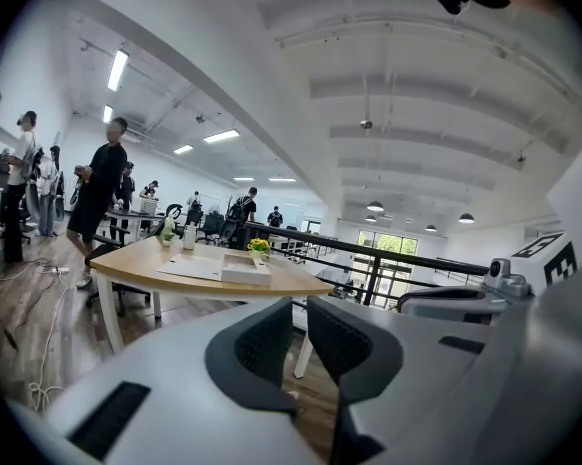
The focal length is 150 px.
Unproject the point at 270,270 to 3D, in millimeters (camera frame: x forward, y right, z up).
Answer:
(979, -135, -251)

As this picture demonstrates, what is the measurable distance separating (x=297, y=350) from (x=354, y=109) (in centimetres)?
408.9

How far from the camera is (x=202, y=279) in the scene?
612mm

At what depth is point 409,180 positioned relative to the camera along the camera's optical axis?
4.371 meters

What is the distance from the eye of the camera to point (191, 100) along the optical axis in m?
2.514

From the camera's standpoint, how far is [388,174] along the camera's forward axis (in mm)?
4482

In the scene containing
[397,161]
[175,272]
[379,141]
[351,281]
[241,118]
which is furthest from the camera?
[351,281]

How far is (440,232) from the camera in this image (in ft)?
16.518

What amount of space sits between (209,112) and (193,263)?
14.071 feet

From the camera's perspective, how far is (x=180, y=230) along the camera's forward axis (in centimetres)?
307.0

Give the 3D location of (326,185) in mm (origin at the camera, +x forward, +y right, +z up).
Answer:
(4308, 1059, 1411)

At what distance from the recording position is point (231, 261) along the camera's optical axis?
3.060 feet

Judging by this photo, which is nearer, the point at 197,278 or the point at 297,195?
the point at 197,278

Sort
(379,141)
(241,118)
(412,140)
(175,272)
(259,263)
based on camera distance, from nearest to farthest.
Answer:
1. (175,272)
2. (259,263)
3. (241,118)
4. (412,140)
5. (379,141)

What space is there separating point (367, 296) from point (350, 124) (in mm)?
3714

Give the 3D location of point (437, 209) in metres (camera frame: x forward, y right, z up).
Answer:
(4.795, 6.253, 0.923)

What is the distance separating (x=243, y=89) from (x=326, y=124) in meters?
2.793

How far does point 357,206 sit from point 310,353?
633.2cm

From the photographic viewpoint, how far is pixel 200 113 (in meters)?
3.033

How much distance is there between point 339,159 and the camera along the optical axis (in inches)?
185.13

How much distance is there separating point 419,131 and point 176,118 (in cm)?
652.9

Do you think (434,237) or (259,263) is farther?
(434,237)

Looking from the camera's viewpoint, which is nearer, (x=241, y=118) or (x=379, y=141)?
(x=241, y=118)
